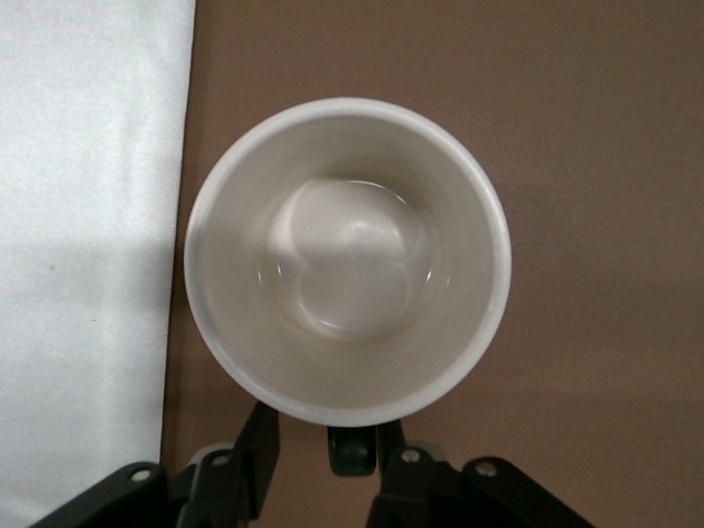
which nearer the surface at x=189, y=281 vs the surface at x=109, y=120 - the surface at x=189, y=281
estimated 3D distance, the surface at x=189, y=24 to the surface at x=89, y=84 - 5.7 cm
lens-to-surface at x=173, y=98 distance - 20.6 cm
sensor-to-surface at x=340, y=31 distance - 20.2 cm
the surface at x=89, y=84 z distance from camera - 20.7 cm
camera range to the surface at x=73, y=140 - 20.9 cm
